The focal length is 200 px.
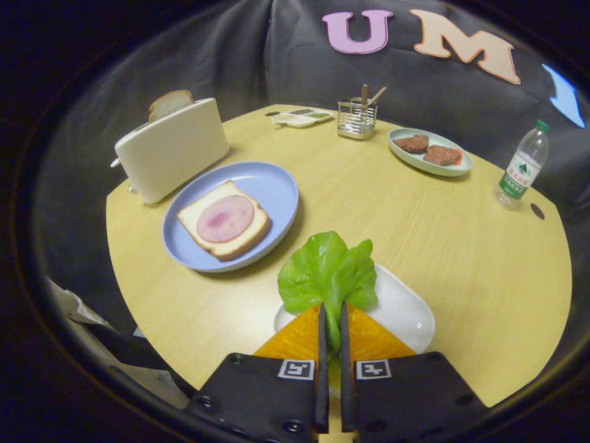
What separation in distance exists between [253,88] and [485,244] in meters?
1.04

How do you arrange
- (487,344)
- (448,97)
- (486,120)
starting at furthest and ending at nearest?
(448,97)
(486,120)
(487,344)

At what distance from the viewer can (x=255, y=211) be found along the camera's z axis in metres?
0.26

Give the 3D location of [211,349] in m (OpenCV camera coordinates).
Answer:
(-0.105, 0.157, 0.165)

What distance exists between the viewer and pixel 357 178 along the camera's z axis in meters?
0.33

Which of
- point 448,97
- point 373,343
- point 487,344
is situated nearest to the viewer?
point 373,343

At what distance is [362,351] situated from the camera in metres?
0.07

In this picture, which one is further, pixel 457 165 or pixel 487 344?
pixel 457 165

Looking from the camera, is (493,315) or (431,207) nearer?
(493,315)

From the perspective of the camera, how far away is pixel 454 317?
14.9cm

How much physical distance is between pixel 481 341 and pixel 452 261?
134 millimetres

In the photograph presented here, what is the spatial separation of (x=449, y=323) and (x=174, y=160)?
0.50m

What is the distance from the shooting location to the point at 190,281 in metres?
0.23

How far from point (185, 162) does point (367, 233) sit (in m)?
0.35

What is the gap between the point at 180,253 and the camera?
0.760 feet

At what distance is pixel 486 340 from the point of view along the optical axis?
0.360 ft

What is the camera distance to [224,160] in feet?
1.36

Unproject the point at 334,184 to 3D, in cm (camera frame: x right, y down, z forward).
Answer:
(6.3, -7.1, 32.4)

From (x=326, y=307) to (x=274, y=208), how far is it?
0.18m

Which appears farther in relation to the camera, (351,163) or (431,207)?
(351,163)

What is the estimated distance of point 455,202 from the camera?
0.26 metres

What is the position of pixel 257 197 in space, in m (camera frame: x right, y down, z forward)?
(-0.059, -0.042, 0.302)

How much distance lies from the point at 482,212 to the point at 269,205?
1.182 feet
